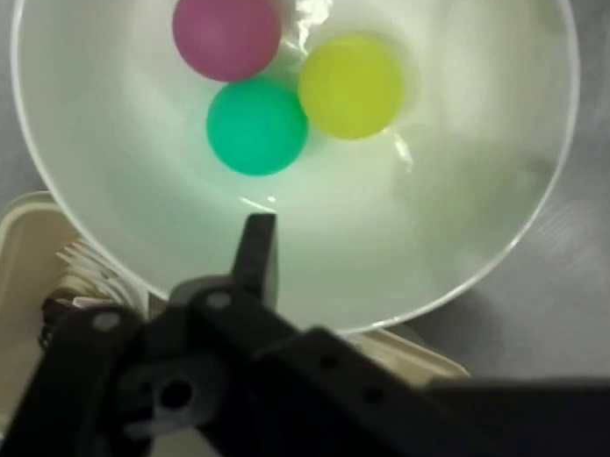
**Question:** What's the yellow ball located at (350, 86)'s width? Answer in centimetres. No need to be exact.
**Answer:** 4 cm

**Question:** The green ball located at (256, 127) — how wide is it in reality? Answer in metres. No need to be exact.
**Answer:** 0.04 m

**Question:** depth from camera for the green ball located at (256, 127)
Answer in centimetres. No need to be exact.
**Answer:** 24 cm

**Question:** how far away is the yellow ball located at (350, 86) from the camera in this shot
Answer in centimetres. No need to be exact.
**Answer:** 24 cm

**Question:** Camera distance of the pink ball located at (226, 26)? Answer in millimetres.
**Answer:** 226 mm

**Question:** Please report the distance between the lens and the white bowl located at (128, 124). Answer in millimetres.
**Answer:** 252 mm

